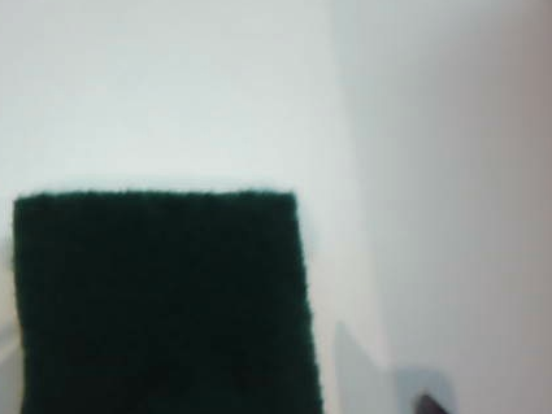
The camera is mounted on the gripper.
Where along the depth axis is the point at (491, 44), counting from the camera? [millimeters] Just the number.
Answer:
249
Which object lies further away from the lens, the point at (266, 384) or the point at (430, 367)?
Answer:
point at (430, 367)
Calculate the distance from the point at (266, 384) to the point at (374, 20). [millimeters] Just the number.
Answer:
151
